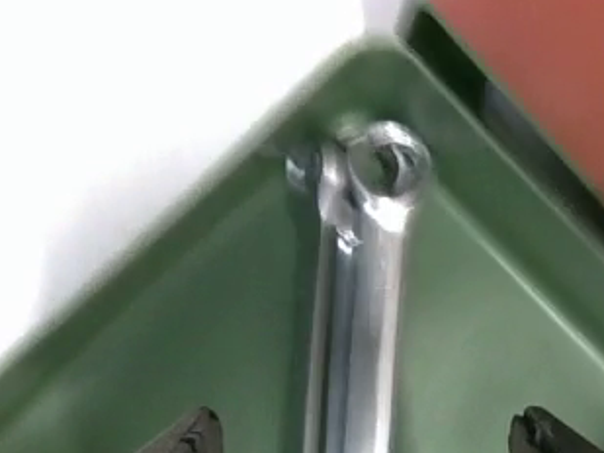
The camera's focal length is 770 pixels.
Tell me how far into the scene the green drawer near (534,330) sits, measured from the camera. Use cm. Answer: 27.8 centimeters
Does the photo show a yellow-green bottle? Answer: nope
